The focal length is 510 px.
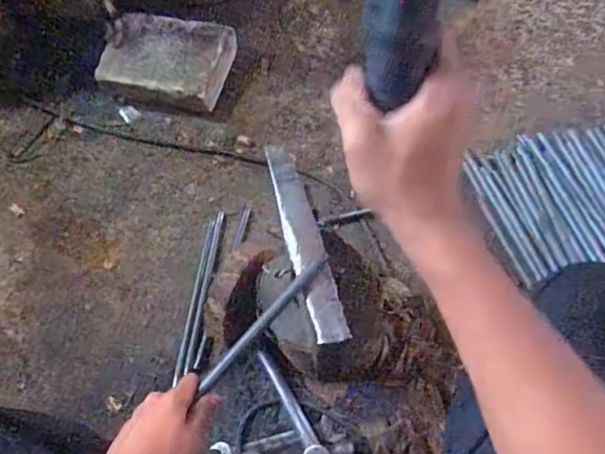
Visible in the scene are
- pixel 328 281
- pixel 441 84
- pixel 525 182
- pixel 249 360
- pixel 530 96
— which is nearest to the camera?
pixel 441 84

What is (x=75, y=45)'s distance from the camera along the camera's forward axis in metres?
1.241

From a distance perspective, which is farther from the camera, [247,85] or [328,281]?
[247,85]

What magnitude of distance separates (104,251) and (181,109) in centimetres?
36.1

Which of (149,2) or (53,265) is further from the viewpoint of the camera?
(149,2)

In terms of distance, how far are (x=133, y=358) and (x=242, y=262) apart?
0.324m

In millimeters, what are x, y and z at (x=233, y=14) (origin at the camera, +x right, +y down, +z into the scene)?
(-174, -537, 1300)

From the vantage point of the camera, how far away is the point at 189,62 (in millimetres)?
1164

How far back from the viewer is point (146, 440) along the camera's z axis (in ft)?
1.585

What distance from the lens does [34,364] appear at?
3.284 feet

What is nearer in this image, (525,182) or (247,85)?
(525,182)

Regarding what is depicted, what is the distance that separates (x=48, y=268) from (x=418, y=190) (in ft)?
3.297

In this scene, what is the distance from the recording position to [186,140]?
118.3 cm

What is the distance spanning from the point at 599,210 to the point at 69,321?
3.484 ft

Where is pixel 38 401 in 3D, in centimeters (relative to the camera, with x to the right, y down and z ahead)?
(-50.0, 33.1, 97.2)

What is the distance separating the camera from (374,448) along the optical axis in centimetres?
86.3

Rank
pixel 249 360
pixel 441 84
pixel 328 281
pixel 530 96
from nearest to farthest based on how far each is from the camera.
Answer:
pixel 441 84 → pixel 328 281 → pixel 249 360 → pixel 530 96

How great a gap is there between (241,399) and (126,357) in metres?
0.242

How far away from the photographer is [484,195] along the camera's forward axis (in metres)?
1.035

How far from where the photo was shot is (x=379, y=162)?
30.2 cm

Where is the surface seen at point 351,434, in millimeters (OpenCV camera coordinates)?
(85, 357, 884)

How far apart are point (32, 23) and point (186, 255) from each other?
704 mm

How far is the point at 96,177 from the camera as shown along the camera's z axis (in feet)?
3.843
